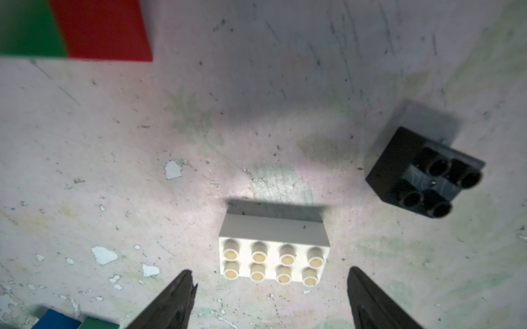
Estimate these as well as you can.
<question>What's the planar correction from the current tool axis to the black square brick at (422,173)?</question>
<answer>6.9cm to the right; 5.0cm up</answer>
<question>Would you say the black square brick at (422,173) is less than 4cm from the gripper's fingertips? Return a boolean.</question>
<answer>false</answer>
